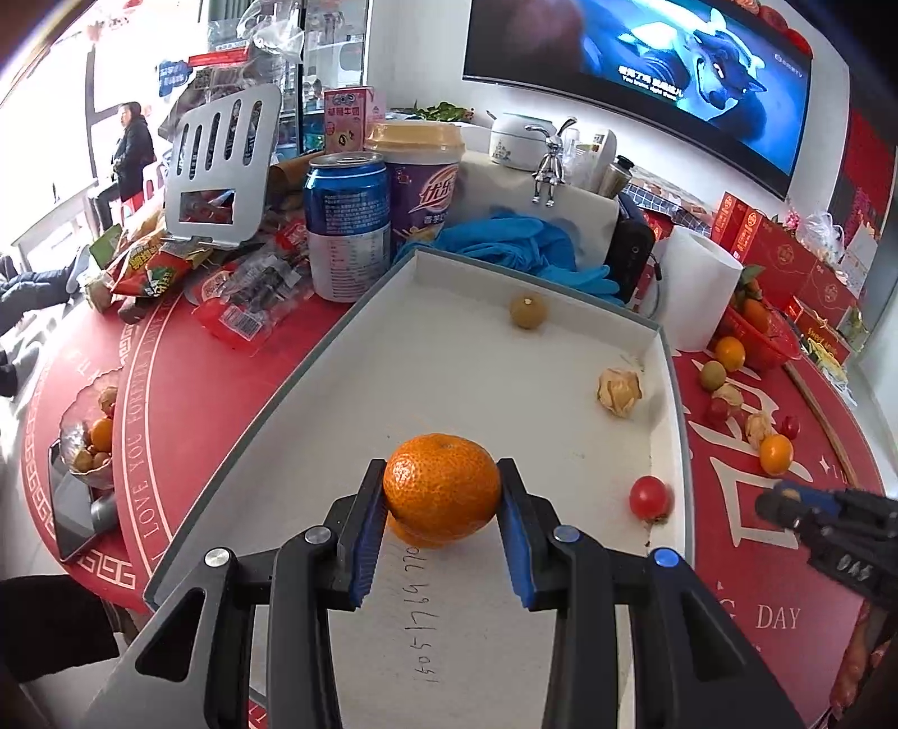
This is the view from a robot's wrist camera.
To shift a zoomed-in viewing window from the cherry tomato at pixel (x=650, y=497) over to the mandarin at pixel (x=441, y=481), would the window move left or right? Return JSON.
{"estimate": "left"}
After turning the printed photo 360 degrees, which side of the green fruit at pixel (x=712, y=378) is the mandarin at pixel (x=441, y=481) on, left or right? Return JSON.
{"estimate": "left"}
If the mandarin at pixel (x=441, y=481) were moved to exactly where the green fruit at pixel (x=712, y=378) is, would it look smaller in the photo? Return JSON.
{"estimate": "yes"}
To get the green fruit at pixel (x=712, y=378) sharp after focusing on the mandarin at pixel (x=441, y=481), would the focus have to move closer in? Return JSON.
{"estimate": "no"}
